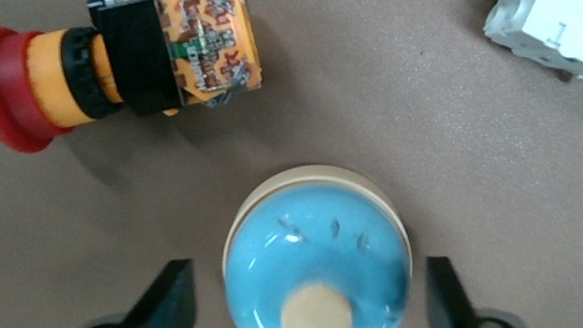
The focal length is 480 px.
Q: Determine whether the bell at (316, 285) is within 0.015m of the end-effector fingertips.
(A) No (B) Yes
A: A
